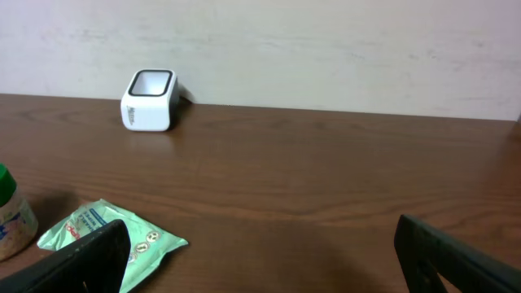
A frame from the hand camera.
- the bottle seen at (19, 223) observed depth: 0.260 m
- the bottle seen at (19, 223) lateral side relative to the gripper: left
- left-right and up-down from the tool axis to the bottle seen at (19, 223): 0.238 m left; 0.107 m down
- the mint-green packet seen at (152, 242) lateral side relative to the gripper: left
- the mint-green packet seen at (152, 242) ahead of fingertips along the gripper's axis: 0.122 m
